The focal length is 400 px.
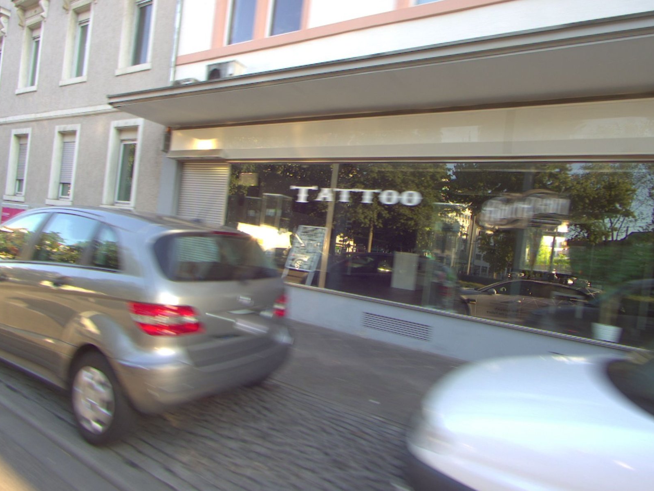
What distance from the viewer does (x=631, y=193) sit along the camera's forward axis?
31.7 feet

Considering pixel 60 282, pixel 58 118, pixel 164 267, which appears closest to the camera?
pixel 164 267

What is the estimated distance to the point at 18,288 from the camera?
10.4 ft

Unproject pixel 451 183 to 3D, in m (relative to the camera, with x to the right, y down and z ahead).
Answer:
(3.51, -1.69, 11.55)

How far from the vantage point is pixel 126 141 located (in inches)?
422

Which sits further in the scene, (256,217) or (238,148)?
(256,217)

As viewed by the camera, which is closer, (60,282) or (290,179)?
(60,282)

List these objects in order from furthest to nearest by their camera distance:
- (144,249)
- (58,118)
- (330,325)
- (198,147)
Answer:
(58,118) > (198,147) > (330,325) > (144,249)

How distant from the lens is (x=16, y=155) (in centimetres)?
1371

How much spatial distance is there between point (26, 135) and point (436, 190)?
13.3 meters

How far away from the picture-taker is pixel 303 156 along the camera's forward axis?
289 inches

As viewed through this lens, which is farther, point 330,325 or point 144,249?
point 330,325

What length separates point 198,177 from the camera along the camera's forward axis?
9.04 metres

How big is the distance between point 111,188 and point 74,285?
8.89 metres

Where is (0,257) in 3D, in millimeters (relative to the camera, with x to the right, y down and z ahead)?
(-3042, 113, 3700)

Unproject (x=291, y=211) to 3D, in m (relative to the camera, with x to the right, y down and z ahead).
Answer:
(-1.17, -1.05, 13.25)

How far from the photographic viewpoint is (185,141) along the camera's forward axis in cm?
887

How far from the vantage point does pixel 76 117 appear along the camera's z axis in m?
11.6

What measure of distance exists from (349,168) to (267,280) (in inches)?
170

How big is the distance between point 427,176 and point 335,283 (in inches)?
209

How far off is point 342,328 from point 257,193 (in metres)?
4.60

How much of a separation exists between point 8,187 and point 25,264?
43.9 ft

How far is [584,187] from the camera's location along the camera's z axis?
10.1m
